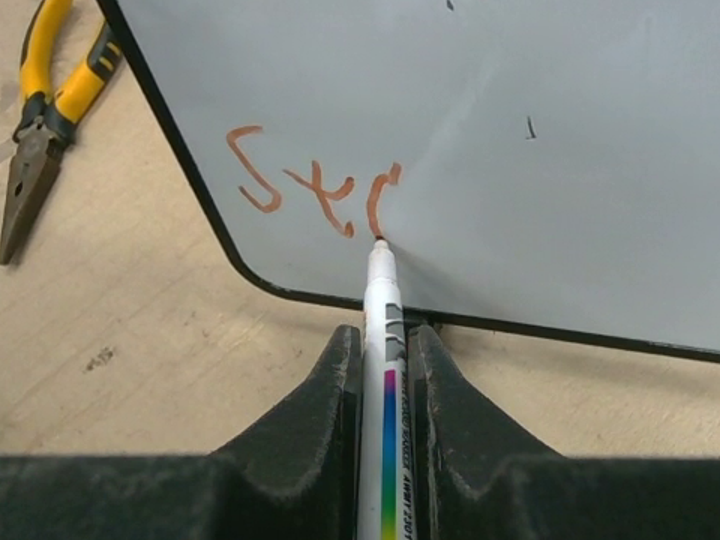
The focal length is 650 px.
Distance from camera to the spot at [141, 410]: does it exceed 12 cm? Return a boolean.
True
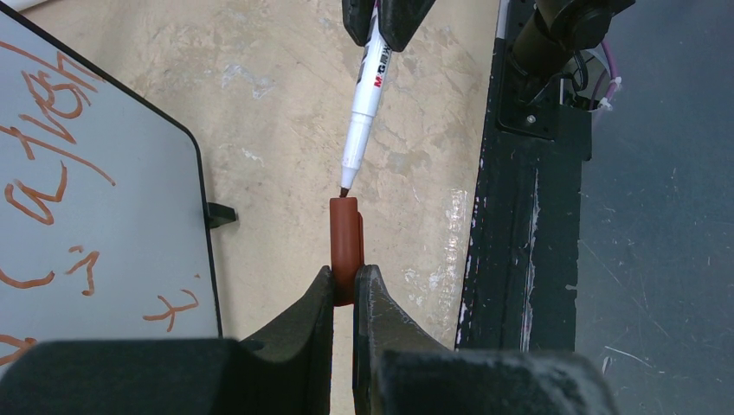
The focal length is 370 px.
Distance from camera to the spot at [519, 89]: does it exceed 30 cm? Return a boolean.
True
